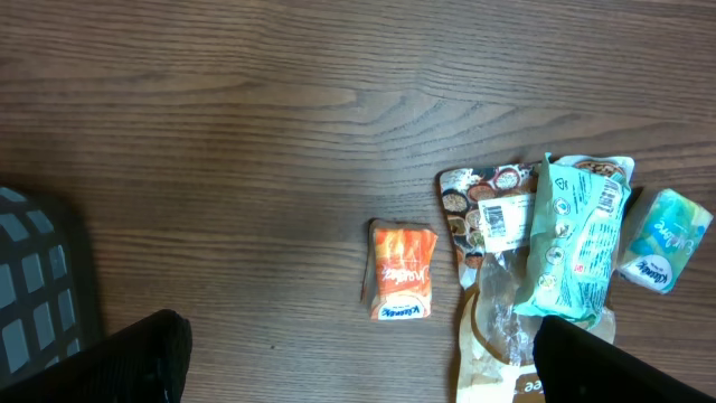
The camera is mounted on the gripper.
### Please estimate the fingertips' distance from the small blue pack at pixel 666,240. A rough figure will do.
~12 in

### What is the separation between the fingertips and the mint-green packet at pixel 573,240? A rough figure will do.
~9 in

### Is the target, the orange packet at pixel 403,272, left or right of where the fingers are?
right

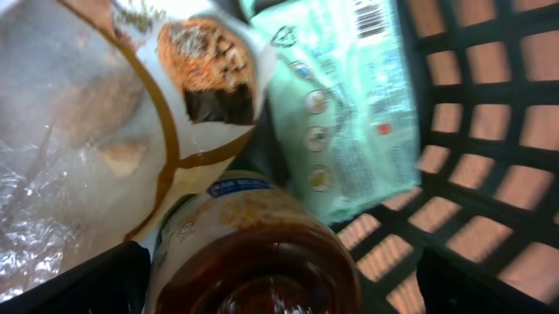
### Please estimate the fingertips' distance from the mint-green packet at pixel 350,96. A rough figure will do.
~3 in

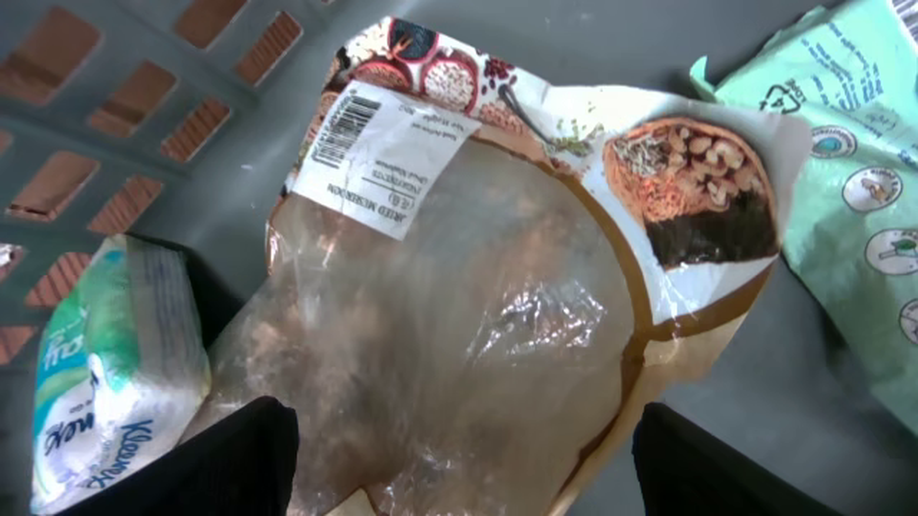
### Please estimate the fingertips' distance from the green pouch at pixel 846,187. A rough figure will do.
~5 in

